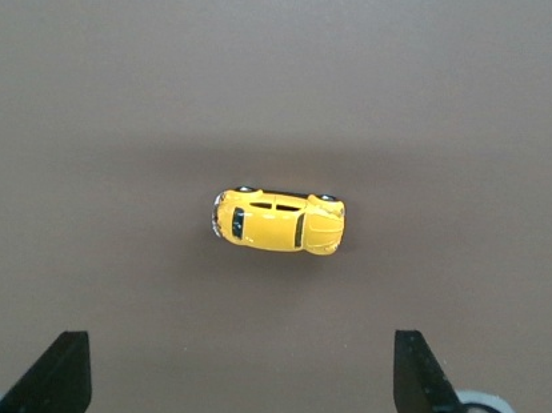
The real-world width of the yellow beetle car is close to 48 mm.
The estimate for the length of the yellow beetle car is 108 mm.
